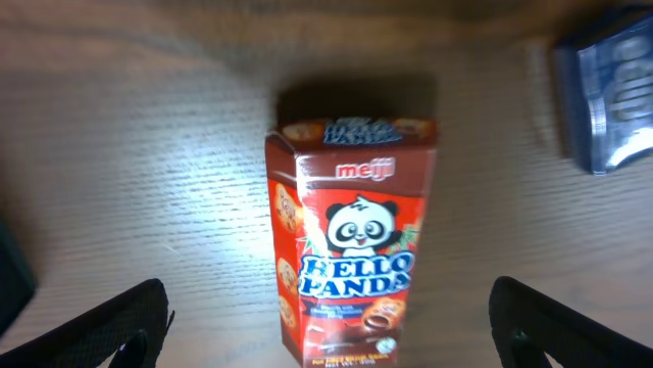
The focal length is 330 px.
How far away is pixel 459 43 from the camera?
0.159 metres

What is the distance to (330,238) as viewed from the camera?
5.82 inches

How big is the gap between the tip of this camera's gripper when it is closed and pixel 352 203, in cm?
5.5

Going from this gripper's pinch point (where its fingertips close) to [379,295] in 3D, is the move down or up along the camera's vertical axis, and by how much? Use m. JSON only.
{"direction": "down", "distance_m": 0.023}

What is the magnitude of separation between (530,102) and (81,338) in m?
0.210

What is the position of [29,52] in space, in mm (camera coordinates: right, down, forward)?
(-122, -54, 136)

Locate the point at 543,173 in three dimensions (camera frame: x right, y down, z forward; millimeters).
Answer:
(135, -6, 202)

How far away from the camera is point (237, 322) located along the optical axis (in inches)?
8.80

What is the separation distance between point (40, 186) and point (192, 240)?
0.253 feet

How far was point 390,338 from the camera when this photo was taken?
0.188 metres

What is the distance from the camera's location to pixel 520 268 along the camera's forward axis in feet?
0.780

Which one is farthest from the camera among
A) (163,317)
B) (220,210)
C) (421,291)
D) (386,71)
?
(421,291)

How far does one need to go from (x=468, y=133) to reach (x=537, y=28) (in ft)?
0.192

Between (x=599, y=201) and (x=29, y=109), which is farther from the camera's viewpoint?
(x=599, y=201)

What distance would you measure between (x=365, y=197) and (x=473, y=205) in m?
0.100

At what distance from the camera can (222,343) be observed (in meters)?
0.231

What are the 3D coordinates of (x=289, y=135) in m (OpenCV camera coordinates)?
(-0.014, -0.020, 0.141)

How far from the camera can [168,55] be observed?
0.144 metres

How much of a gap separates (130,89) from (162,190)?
0.052m

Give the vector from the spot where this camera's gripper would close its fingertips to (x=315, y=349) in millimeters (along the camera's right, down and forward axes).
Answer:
(-4, 57, 88)

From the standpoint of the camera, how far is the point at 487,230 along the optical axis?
0.216 m

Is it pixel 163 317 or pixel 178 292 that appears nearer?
pixel 163 317

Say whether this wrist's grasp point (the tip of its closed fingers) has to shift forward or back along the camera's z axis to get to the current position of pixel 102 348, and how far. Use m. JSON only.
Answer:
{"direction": "back", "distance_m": 0.024}

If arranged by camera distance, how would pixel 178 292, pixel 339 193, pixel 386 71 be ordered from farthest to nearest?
1. pixel 178 292
2. pixel 386 71
3. pixel 339 193

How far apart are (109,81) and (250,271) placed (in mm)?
126

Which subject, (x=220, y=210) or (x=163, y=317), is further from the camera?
(x=220, y=210)

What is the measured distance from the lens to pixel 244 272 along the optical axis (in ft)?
0.671
